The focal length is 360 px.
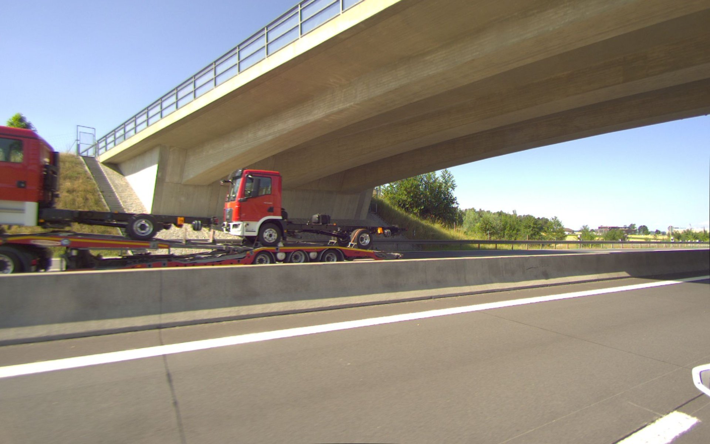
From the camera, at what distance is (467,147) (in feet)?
72.9

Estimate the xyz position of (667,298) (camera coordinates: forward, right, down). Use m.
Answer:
(7.89, 6.71, 1.53)

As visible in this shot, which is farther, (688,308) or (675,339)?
(688,308)

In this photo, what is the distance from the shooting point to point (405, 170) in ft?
83.6

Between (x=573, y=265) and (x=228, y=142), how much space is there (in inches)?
657

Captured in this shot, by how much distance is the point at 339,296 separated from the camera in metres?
6.62

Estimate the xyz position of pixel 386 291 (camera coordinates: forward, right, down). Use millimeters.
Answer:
(7167, 565, 1259)

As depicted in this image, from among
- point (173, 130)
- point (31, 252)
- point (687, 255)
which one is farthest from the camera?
point (173, 130)

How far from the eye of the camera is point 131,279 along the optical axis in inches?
199

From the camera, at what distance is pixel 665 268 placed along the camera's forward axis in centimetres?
1333

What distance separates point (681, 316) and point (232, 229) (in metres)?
11.8

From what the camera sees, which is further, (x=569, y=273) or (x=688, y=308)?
(x=569, y=273)

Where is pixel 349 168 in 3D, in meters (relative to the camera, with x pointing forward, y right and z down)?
(28.38, -0.62, -4.18)

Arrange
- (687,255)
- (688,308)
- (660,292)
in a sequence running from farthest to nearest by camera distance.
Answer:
(687,255) → (660,292) → (688,308)

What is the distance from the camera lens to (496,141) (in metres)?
21.1

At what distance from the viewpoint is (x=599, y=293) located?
8.11 meters

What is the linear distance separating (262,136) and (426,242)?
17.2m

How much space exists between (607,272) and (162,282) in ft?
40.3

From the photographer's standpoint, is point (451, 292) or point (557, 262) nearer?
point (451, 292)

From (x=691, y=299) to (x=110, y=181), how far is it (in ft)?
48.0

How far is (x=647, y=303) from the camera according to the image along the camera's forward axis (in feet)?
24.3

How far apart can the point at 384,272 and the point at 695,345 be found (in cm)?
465

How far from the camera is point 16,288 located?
14.6 ft
